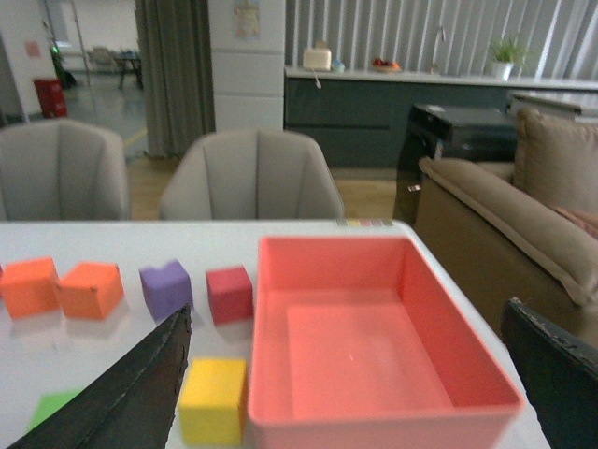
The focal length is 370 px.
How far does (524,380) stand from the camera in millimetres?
90

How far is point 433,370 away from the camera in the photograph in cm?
48.5

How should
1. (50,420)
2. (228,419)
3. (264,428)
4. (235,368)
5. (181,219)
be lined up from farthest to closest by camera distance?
(181,219), (235,368), (228,419), (264,428), (50,420)

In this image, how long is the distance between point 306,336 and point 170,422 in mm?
463

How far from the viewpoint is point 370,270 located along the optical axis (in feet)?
2.032

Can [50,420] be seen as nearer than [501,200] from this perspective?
Yes

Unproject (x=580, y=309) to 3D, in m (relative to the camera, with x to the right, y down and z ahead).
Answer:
(0.694, 0.198, 0.912)

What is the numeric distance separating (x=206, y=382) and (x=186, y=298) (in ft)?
0.662

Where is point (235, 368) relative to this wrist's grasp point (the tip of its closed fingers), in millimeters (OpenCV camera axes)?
(-77, 127, 299)

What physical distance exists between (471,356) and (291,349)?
0.229m

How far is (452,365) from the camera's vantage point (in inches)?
17.45

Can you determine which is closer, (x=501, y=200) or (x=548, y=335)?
(x=548, y=335)

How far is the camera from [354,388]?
0.458m

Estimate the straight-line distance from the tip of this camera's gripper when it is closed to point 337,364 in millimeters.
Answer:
425

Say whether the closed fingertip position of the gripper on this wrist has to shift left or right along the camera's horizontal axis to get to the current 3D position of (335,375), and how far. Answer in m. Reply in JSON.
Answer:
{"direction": "right", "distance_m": 0.038}

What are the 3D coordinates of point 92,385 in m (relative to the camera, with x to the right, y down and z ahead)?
(-0.040, 0.031, 0.072)

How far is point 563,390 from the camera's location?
78mm

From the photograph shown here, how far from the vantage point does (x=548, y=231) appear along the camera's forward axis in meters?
1.055

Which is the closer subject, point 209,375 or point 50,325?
point 209,375

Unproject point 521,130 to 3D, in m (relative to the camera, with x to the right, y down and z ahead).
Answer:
(0.925, -0.411, 1.539)

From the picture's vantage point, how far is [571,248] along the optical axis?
98.1 cm

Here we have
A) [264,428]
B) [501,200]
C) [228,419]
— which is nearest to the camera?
[264,428]

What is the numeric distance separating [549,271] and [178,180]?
1.021 m

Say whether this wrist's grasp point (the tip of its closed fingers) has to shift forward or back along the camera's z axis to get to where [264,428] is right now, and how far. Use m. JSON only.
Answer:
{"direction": "forward", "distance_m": 0.205}

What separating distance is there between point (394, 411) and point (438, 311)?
138 mm

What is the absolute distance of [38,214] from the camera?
1.015 metres

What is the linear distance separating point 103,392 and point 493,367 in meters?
0.389
